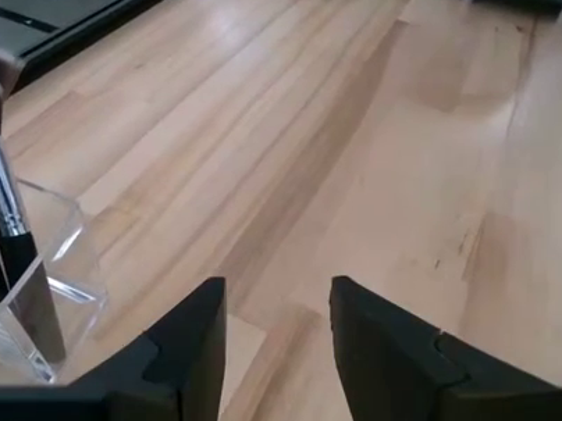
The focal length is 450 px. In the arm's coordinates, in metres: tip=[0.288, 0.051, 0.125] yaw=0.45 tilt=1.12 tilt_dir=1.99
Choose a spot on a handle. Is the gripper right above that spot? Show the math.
Handle: at (45, 320)
Going straight down, the gripper lands: below the picture
Offset right in the picture ≈ -0.096 m
Offset up in the picture ≈ 0.052 m
Picture right, in the arm's axes = (cos(yaw), sin(yaw)) = (cos(0.45), sin(0.45)) = (0.900, 0.435)
Picture up, in the arm's axes = (-sin(yaw), cos(yaw)) = (-0.435, 0.900)
Move = offset right × picture right + offset up × picture up = -0.096 × (0.900, 0.435) + 0.052 × (-0.435, 0.900) = (-0.109, 0.005) m
Goal = tip + move = (0.288, 0.051) + (-0.109, 0.005) = (0.179, 0.056) m
Length of the move = √((-0.109)² + 0.005²) = 0.109 m
Lined up (within 0.02 m)? 0.109 ≥ 0.02, so no
